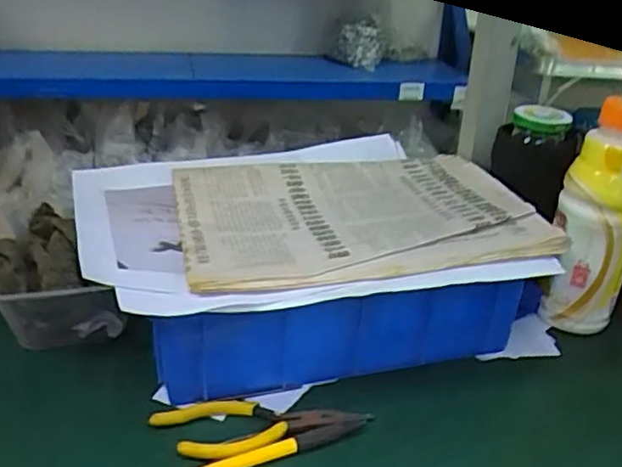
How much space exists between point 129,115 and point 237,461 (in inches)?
100.67

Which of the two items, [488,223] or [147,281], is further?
[488,223]

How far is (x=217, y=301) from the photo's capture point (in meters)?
0.409

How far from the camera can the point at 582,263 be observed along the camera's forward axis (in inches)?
20.36

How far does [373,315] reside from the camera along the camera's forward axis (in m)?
0.443

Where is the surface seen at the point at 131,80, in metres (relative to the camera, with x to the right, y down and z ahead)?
(-0.767, -0.658, 2.823)

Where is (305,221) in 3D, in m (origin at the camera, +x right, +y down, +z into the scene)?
(-0.005, -0.010, 0.519)

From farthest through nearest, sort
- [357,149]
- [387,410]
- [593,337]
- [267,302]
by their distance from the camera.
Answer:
[357,149] > [593,337] > [387,410] > [267,302]

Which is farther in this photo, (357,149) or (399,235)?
(357,149)

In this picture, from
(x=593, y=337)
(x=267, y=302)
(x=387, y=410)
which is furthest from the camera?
(x=593, y=337)

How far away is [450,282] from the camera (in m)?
0.438

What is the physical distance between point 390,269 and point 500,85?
0.731ft

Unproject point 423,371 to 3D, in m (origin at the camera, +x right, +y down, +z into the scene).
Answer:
(0.087, 0.106, 0.494)

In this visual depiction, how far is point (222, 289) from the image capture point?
1.361 ft

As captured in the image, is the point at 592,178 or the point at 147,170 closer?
the point at 592,178

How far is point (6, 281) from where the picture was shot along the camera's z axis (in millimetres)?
480

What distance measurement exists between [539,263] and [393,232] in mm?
109

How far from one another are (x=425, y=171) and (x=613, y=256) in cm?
17.8

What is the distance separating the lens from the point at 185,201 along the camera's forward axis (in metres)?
0.540

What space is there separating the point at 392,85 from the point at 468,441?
2206mm

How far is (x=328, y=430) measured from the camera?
0.430 metres

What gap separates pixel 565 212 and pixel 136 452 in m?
0.367

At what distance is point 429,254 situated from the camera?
0.460 meters
